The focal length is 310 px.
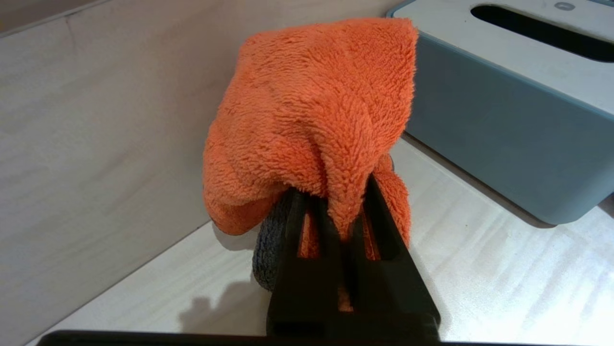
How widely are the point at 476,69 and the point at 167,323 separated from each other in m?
0.232

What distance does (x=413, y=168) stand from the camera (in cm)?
23.4

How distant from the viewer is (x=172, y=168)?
0.179 metres

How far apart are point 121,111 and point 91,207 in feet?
0.183

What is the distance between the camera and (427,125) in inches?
8.79

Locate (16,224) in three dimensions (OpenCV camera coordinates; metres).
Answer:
(-0.132, 0.021, 0.139)

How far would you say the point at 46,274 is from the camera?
164 mm

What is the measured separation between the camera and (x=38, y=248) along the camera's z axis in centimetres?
15.3

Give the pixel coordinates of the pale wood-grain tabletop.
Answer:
(479, 269)

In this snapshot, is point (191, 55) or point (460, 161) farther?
point (460, 161)

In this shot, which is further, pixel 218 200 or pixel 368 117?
pixel 218 200

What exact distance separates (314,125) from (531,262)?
17.3cm

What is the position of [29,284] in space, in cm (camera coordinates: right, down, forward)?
(-14.6, 5.5, 16.1)

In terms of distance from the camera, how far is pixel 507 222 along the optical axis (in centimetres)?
20.2

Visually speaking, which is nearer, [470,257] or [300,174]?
[300,174]

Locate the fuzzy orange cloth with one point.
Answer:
(312, 115)

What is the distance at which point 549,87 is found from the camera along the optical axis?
0.149m

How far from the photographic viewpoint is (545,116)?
0.519ft

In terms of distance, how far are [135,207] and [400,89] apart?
157mm
